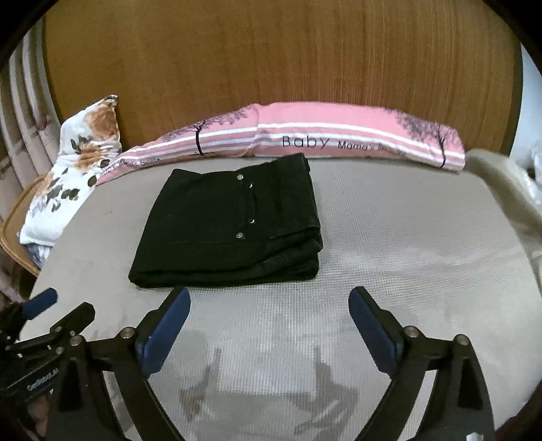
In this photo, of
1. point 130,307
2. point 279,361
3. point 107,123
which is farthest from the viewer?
point 107,123

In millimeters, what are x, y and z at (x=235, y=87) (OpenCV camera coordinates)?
(-97, -406, 489)

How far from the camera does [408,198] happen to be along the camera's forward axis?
1.067 ft

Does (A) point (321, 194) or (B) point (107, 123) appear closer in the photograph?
(A) point (321, 194)

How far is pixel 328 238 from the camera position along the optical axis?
0.28m

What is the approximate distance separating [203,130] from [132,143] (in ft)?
1.47

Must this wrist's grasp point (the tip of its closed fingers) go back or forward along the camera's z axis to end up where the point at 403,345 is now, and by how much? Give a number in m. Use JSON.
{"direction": "back", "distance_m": 0.067}

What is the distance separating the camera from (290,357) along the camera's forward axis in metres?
0.19

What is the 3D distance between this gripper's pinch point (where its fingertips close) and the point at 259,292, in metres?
0.12

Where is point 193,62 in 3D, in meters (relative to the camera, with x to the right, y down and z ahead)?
(-0.219, -0.481, 0.429)

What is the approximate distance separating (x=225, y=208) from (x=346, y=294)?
0.660 feet

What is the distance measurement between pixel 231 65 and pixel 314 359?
0.66 metres

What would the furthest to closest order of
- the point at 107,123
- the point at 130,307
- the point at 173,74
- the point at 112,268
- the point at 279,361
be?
the point at 107,123 > the point at 173,74 > the point at 112,268 > the point at 130,307 > the point at 279,361

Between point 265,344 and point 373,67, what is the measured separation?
645 mm

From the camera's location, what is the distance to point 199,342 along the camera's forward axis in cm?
20.5

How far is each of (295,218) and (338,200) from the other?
0.433 feet

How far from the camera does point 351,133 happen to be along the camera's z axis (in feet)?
1.22

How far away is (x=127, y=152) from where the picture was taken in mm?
471

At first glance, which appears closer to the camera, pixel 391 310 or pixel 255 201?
pixel 391 310

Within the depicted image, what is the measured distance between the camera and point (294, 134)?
39.2cm

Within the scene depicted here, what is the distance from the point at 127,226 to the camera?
345 millimetres

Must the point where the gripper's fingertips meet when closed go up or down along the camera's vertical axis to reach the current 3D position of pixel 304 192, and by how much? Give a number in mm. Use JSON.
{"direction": "up", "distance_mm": 86}

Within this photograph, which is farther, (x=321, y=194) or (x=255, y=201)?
(x=321, y=194)

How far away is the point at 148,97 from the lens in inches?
19.98

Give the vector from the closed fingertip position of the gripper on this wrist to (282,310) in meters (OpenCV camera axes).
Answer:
(0.013, 0.055, 0.097)

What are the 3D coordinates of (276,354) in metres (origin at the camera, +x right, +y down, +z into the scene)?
(0.007, 0.131, 0.193)

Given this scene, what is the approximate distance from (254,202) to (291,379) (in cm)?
23.0
